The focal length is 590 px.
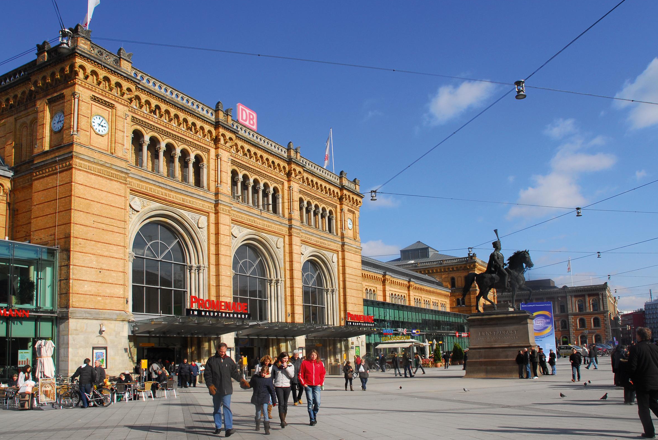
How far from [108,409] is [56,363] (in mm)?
8701

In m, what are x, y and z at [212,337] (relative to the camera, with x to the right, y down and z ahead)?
(-6.94, 7.02, 35.07)

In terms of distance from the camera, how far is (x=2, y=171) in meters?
29.7

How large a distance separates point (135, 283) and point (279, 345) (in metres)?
14.0

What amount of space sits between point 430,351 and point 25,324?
2127 inches

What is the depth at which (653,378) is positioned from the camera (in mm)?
10075

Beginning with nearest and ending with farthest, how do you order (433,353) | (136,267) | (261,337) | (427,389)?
(427,389), (136,267), (261,337), (433,353)

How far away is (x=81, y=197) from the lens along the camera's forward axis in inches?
1090

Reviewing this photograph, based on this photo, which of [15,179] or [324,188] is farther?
[324,188]

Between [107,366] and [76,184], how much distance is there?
868 cm

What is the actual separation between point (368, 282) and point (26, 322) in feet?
152

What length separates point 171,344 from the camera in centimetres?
3324

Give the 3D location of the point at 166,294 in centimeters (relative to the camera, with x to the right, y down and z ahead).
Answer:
(-915, 421, 3314)

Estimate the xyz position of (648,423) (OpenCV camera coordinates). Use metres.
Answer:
(5.43, 3.46, 10.05)

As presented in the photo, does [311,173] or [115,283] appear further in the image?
[311,173]

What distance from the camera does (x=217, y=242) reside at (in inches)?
1422

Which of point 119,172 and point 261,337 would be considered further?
point 261,337

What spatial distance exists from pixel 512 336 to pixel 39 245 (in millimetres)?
23534

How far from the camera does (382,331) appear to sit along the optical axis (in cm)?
6168

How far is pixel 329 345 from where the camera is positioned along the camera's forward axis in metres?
48.2

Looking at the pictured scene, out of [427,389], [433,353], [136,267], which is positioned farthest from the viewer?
[433,353]

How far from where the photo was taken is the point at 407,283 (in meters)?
78.9

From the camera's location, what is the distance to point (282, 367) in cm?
1435
